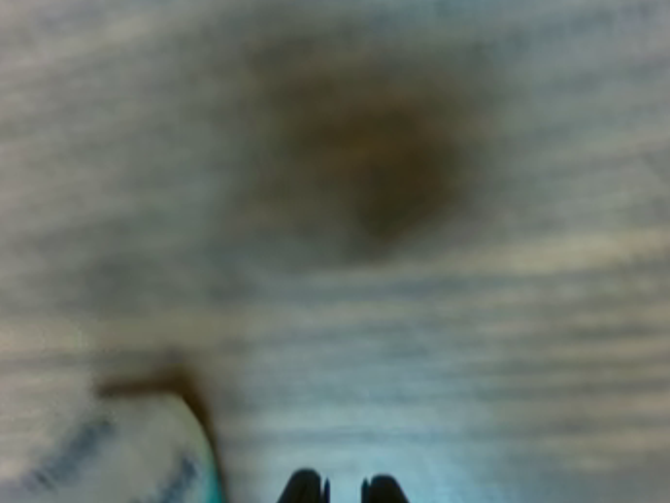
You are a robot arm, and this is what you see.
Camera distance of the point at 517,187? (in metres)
It's 0.123 metres away.
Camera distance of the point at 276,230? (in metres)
It's 0.128 metres away.
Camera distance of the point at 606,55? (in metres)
It's 0.115 metres away.
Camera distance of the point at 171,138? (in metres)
It's 0.124 metres away.
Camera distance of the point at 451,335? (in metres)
It's 0.132 metres away.
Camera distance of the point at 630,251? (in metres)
It's 0.125 metres away.
